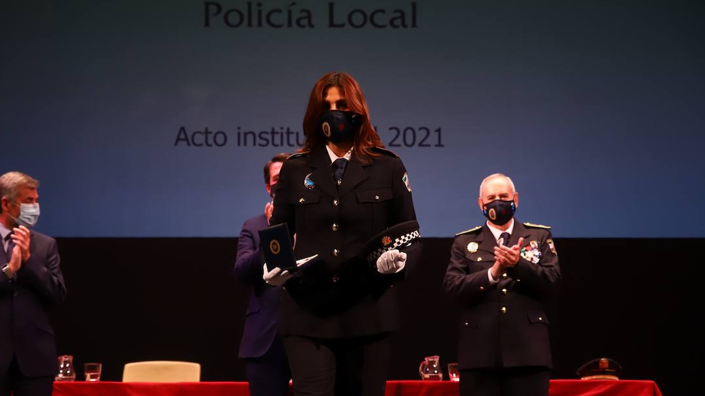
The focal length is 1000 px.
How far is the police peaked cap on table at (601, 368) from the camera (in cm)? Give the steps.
Edge pixels: (577, 370), (621, 369)
Actual span ≈ 21.6 cm
Span in pixels = sqrt((621 - 577)^2 + (370 - 369)^2) = 44 px
Depth = focal length * actual span / span in pixels = 1000 * 21.6 / 44 = 490.9 cm
